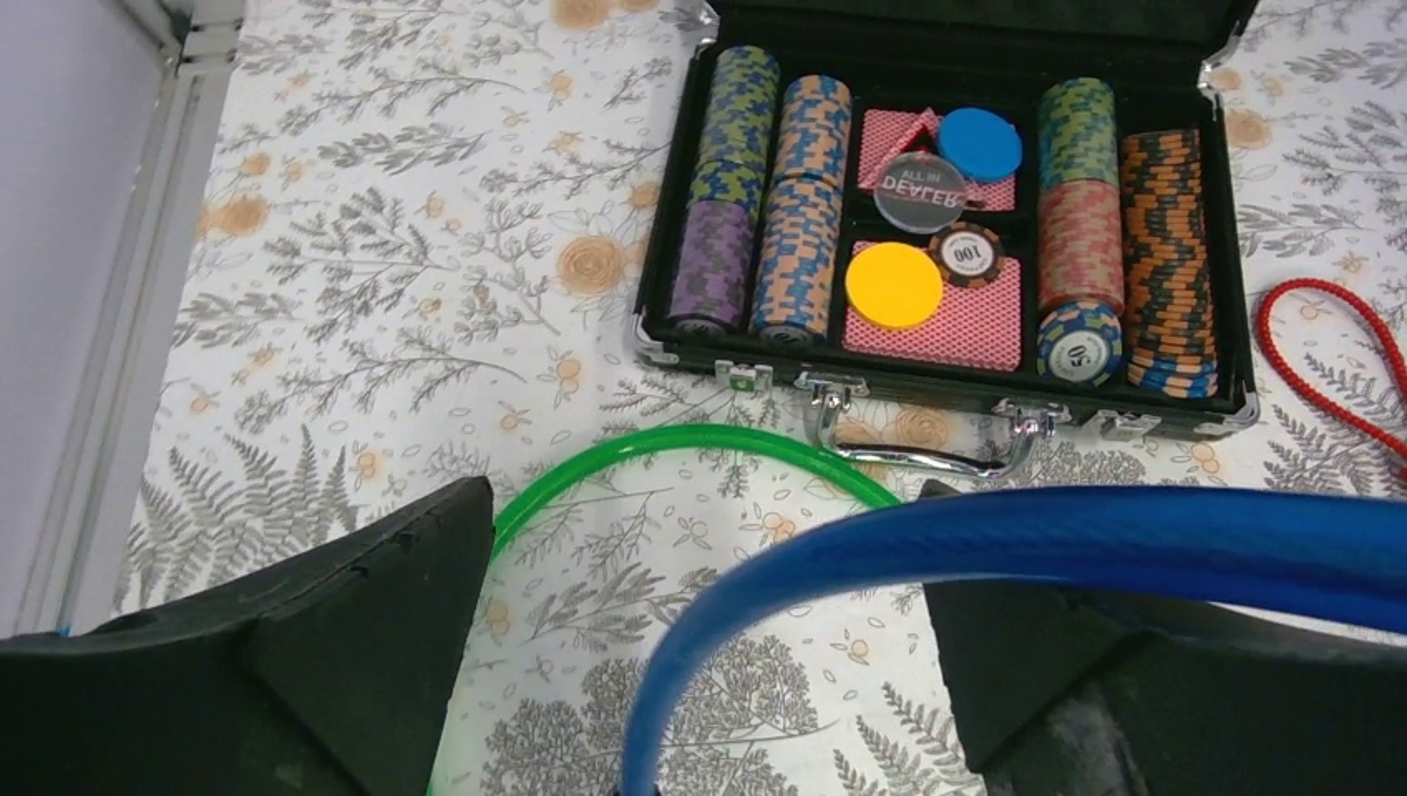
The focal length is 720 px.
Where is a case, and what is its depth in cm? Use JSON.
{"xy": [939, 53], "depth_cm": 41.4}
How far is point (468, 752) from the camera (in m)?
0.326
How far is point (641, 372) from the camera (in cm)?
38.8
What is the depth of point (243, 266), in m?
0.423
